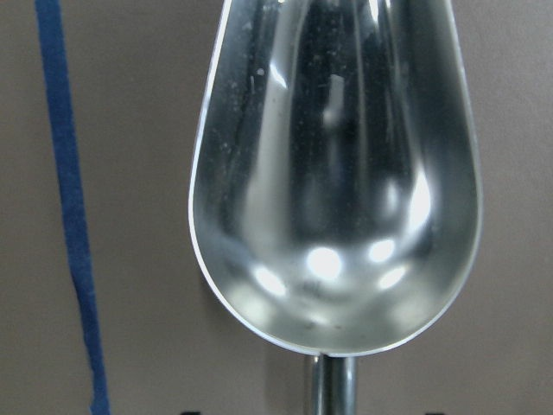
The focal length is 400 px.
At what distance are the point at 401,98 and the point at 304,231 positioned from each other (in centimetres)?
6.7

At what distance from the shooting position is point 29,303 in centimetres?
17.7

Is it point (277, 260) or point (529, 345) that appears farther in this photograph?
point (529, 345)

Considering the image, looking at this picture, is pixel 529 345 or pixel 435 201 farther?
pixel 529 345

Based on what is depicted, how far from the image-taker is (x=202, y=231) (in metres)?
0.155

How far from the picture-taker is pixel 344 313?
15.3 centimetres

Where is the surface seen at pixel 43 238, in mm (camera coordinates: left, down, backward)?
(101, 14, -172)

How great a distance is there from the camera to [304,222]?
0.160 m

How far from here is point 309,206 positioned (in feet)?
0.526

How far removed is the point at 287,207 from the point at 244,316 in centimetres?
4.5

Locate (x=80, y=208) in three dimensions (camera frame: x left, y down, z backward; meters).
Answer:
(0.084, 0.001, -0.171)

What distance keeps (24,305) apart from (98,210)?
0.182 ft

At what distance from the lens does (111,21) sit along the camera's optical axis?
15.9cm

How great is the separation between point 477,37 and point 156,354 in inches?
7.75

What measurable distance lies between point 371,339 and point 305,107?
9.4 centimetres

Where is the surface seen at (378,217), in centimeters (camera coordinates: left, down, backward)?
(-4.1, 0.5, -16.2)

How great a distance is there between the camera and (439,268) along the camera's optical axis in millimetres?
167

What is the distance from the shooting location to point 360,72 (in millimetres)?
161

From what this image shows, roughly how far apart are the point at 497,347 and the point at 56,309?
206 millimetres

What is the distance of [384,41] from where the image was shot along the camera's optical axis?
16.1cm
